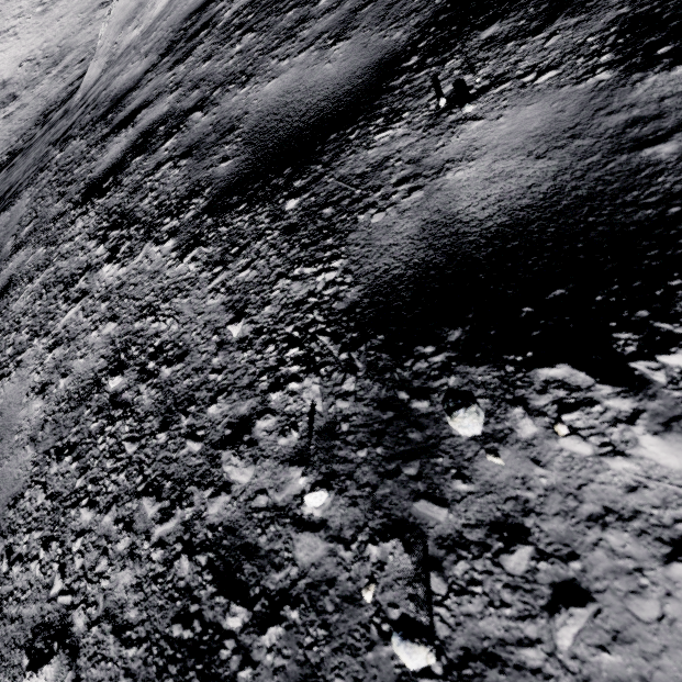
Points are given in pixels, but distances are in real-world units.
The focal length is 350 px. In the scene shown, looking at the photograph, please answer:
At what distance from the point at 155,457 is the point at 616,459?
3.61 ft

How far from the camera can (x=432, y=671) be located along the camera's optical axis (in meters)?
0.49

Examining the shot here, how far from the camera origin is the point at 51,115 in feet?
64.3

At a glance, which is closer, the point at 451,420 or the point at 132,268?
the point at 451,420

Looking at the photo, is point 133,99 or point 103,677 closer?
point 103,677

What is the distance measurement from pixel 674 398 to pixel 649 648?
305 millimetres

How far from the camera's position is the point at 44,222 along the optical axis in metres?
3.27

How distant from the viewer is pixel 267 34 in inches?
95.5

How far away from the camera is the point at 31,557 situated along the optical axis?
1128 millimetres

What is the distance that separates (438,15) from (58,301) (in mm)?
2432

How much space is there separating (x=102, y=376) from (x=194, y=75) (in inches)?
109

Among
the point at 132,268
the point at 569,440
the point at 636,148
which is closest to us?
the point at 569,440

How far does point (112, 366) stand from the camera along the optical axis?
1.42 meters

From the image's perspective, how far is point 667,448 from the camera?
0.47 m

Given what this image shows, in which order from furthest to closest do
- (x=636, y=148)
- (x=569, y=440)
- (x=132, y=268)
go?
(x=132, y=268) → (x=636, y=148) → (x=569, y=440)

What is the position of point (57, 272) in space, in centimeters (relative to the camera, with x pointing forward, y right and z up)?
(237, -191, 46)

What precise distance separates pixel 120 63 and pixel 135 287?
6.40 m

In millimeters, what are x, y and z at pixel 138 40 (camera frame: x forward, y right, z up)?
(5695, -3256, 4847)

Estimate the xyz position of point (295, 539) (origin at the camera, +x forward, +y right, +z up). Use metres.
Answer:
(0.70, -0.09, -0.40)

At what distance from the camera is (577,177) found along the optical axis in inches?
30.0

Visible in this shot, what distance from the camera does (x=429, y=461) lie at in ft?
2.07

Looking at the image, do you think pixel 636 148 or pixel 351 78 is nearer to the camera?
pixel 636 148
